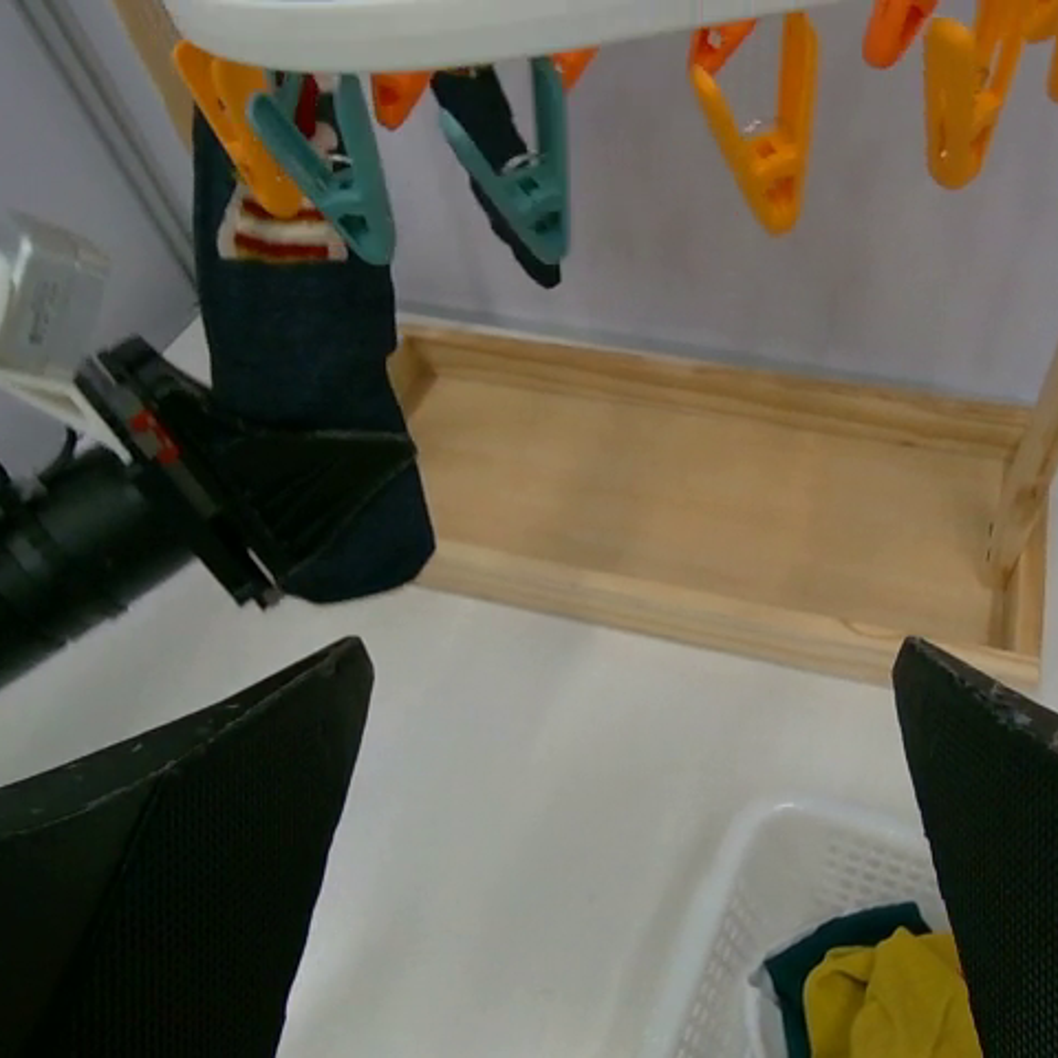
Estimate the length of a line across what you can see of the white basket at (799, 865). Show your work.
True size ~ 14.4 cm
Opposite edges: (661, 994), (907, 827)
Apparent size = sqrt((907 - 661)**2 + (994 - 827)**2) = 297 px
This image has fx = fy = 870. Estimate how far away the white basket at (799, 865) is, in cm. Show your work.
Distance from the camera = focal length * true size / apparent size = 870 * 14.4 / 297 = 42.2 cm
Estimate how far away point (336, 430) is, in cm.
36.4
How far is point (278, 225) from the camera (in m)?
0.324
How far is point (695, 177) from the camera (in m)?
0.694
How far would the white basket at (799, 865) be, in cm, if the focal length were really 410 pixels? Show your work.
Distance from the camera = focal length * true size / apparent size = 410 * 14.4 / 297 = 19.9 cm
